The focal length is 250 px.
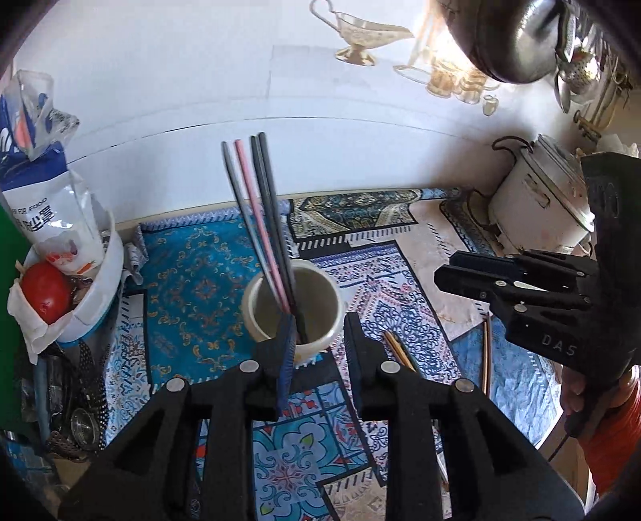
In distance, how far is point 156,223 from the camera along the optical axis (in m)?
0.29

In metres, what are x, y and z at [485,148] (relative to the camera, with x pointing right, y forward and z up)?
(0.347, 0.397, 0.231)

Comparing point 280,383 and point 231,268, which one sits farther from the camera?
point 231,268

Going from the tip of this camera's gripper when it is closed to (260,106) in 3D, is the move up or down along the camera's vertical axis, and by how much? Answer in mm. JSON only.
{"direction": "up", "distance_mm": 211}

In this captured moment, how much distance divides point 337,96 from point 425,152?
0.20 meters

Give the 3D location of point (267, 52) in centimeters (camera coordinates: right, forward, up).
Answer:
(-5.6, 18.9, 21.7)

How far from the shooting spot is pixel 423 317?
33.5cm

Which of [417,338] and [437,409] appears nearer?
[437,409]

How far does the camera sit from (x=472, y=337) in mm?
326

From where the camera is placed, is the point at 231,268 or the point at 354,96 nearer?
the point at 354,96

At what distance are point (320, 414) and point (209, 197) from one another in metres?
0.32

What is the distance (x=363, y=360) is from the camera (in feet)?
0.28

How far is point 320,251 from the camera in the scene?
37.3cm

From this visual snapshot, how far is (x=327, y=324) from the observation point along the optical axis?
223mm

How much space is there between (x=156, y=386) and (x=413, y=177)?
51.7 centimetres

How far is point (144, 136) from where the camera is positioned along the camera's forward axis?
0.21 m

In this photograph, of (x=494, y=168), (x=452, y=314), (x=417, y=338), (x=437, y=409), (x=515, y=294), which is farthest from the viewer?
(x=494, y=168)

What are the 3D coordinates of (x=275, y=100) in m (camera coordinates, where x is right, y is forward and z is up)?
(-0.054, 0.242, 0.183)

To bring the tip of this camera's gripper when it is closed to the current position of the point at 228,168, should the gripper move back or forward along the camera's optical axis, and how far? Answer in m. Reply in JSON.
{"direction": "forward", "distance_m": 0.052}

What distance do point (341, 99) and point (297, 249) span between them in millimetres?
222

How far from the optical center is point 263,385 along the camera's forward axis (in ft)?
0.24

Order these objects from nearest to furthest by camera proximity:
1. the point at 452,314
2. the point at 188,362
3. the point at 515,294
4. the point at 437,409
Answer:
the point at 437,409
the point at 515,294
the point at 188,362
the point at 452,314

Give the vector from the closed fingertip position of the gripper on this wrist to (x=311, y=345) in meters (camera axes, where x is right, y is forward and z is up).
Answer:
(-0.008, 0.065, -0.038)

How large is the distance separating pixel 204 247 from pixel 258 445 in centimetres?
27.9

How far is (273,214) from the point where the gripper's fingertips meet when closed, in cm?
11.6

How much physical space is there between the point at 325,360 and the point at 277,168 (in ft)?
0.86

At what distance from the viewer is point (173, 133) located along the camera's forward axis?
0.743 feet
